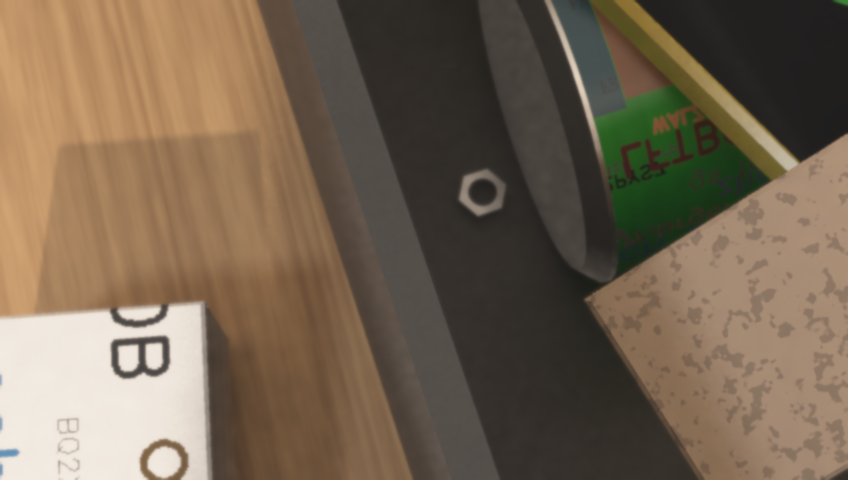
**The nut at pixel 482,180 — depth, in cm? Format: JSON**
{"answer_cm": 35.1}

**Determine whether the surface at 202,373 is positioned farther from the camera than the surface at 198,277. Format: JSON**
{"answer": false}

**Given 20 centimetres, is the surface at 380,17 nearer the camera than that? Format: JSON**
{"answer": false}

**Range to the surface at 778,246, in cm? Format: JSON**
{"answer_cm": 22.3}

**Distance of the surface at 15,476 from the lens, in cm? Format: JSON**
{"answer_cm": 30.0}

